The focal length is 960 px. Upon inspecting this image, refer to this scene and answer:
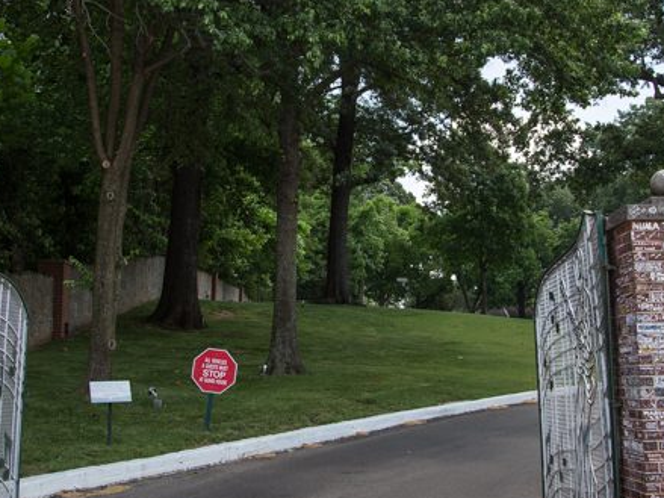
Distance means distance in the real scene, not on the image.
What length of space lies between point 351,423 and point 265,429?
1.72 metres

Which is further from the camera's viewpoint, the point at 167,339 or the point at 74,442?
the point at 167,339

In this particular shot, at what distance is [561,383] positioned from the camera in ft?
28.7

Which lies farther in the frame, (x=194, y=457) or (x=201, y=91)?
(x=201, y=91)

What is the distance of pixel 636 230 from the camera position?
6.86 m

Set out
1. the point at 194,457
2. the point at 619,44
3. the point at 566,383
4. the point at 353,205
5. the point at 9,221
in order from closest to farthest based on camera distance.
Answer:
the point at 566,383
the point at 194,457
the point at 619,44
the point at 9,221
the point at 353,205

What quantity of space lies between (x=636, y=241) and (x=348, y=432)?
30.2 ft

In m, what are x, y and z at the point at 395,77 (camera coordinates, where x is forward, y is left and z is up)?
(19.86, -1.33, 3.58)

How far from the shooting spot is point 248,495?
33.2 ft

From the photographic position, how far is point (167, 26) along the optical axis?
17.5m

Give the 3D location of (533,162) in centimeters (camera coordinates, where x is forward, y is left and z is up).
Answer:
(2570, -544, 234)

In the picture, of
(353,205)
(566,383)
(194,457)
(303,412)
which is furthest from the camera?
(353,205)

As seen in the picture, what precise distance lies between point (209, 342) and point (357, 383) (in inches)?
269

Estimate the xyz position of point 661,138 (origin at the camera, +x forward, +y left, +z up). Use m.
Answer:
(35.26, -12.27, 4.12)

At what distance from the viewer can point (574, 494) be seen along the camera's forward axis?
331 inches

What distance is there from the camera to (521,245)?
56949 mm

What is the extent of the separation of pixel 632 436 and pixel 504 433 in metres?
8.98

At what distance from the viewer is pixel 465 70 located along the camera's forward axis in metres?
17.7

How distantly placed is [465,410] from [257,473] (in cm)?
790

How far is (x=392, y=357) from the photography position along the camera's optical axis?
1072 inches

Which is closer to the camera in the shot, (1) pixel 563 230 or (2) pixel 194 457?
(2) pixel 194 457

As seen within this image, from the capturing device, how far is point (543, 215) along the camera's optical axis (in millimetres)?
63252

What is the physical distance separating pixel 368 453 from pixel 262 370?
290 inches
